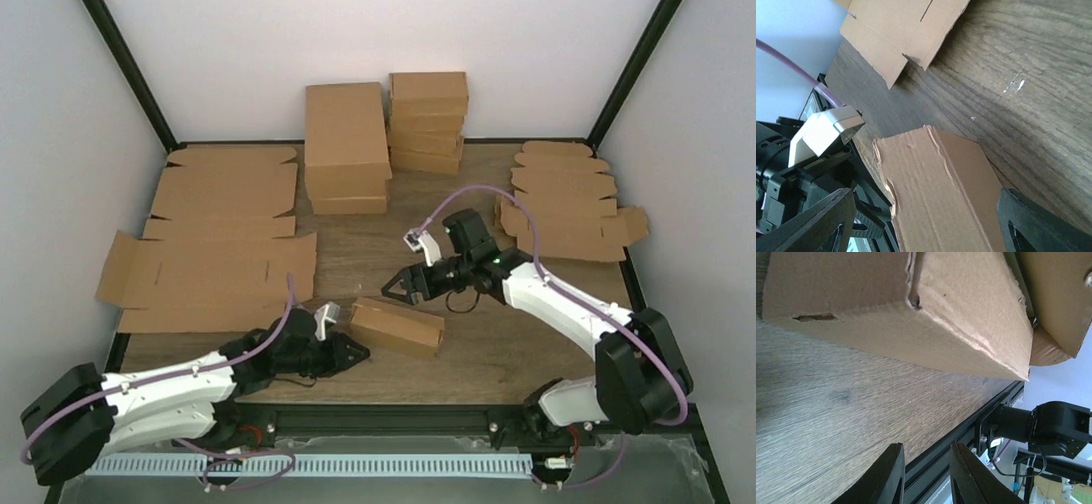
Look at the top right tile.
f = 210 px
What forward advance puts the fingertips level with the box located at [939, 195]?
0.032 metres.
